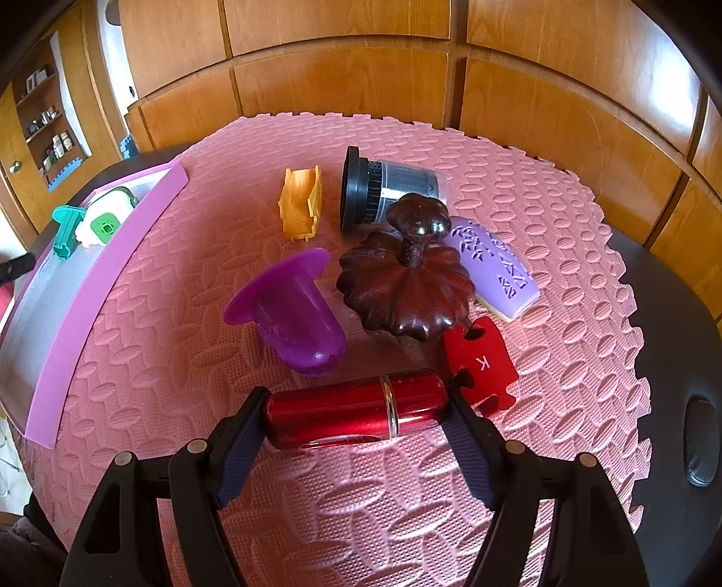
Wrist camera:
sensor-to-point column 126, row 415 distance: 114 millimeters
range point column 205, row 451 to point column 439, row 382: 88 millimeters
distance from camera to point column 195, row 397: 124 millimeters
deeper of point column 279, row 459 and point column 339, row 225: point column 339, row 225
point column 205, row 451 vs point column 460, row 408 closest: point column 205, row 451
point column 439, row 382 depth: 105 millimeters
